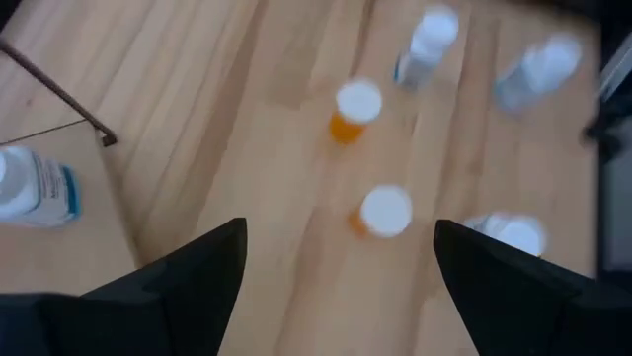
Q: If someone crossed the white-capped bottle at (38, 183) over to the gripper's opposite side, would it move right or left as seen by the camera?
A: right
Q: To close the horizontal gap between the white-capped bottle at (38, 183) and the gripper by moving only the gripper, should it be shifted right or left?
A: left
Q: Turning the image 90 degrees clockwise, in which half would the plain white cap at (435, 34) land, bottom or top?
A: bottom
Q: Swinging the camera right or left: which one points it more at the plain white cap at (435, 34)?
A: right
